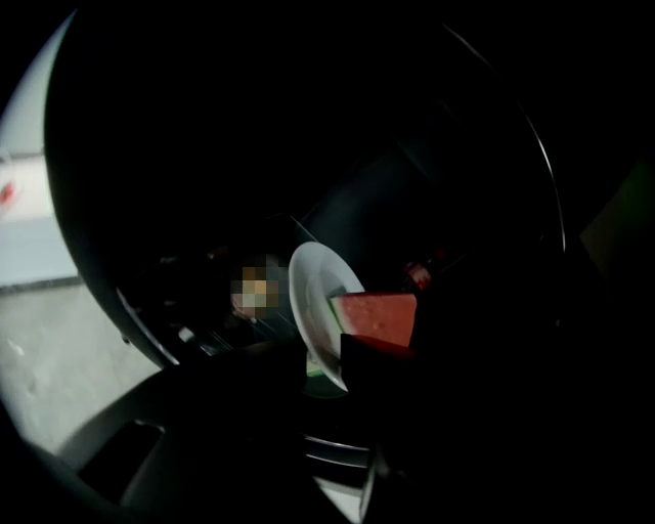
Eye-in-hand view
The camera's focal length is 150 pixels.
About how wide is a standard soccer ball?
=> A standard size 5 soccer ball is about 22 centimetres across.
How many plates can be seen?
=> There is one plate in view.
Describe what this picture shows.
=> A dark, close view past black gripper fingers shows a piece of watermelon beside a tilted white plate, with a pale floor at the left.
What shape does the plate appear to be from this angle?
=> The plate looks like a narrow oval because it is seen tilted.
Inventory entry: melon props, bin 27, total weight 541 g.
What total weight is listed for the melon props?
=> 541 g
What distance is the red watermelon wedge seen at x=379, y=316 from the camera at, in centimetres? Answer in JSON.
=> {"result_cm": 12}
